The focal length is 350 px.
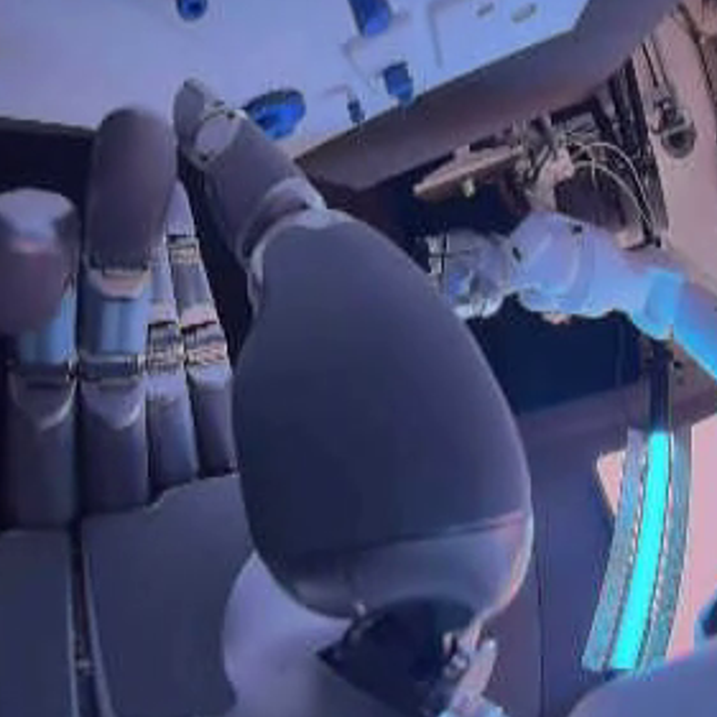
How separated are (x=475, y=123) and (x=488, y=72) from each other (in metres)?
0.250

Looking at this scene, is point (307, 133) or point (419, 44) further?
point (307, 133)

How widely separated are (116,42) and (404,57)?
22.4cm

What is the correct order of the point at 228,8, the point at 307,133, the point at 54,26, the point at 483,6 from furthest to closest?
the point at 307,133
the point at 483,6
the point at 228,8
the point at 54,26

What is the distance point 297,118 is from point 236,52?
103mm

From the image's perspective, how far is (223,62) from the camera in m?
0.164

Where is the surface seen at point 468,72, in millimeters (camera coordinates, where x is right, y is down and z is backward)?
(138, -243, -331)

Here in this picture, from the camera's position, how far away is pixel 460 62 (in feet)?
0.955

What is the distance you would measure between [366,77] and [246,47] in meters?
0.136

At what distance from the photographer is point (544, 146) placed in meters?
1.350

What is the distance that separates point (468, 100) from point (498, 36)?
0.599ft

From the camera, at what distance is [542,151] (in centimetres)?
139.1

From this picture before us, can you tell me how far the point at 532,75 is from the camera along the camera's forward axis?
0.401 m

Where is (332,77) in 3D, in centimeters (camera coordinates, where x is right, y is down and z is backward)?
(-1.2, -18.2, -24.5)

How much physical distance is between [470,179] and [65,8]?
2050mm

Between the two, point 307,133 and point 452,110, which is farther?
point 452,110

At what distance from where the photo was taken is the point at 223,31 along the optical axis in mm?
137

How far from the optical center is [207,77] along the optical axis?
17.1 cm

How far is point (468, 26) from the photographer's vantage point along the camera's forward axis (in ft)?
0.729

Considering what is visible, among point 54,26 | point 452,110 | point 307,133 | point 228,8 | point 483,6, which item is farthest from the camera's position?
point 452,110

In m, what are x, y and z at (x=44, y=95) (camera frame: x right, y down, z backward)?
(-0.161, -0.108, -0.106)

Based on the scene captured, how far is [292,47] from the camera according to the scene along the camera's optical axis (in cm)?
18.0

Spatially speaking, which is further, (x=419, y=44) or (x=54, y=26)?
(x=419, y=44)
